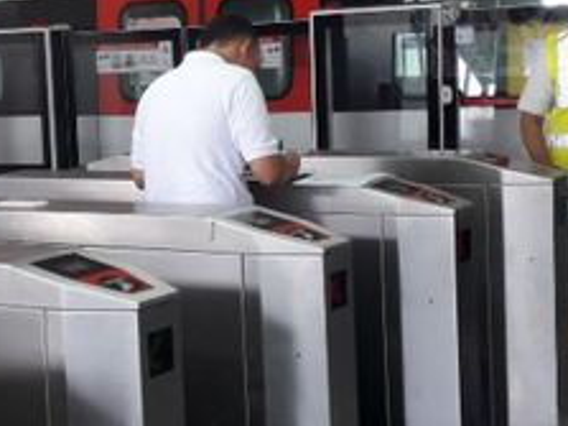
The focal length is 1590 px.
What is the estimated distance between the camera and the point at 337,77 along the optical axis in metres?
9.02

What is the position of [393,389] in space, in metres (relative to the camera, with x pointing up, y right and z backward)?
(-0.58, 0.36, -5.32)

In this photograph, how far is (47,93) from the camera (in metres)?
9.75

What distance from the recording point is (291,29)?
9.10 metres

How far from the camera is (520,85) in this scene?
8.57 metres

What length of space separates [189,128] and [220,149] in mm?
123

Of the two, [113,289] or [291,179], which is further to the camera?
[291,179]

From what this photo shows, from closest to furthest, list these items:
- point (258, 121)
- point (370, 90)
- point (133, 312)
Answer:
point (133, 312) → point (258, 121) → point (370, 90)

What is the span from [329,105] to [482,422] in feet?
10.9

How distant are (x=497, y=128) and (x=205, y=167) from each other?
3679 millimetres

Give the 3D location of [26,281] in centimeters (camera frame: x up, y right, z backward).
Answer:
(-16, -60, -370)

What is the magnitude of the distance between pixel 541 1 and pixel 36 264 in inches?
201

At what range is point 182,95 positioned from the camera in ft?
17.5

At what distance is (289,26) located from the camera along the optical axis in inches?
358

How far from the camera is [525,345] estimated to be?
19.9ft

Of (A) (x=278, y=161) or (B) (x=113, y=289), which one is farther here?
(A) (x=278, y=161)

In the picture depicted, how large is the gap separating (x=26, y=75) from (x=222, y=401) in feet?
19.3

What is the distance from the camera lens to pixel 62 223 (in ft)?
15.7

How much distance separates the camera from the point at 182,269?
4478 mm

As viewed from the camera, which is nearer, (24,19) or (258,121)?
(258,121)

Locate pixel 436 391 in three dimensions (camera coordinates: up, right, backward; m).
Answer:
(-0.59, 0.50, -5.26)

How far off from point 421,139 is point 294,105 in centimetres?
80

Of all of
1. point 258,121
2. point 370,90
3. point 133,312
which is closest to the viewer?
point 133,312
